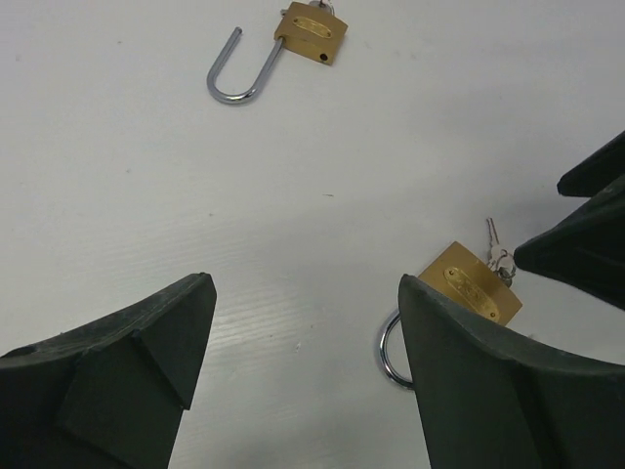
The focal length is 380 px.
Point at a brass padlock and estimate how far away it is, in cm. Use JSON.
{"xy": [311, 31], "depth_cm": 34.0}
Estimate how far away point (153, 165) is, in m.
0.286
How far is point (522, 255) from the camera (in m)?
0.202
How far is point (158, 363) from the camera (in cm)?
9.9
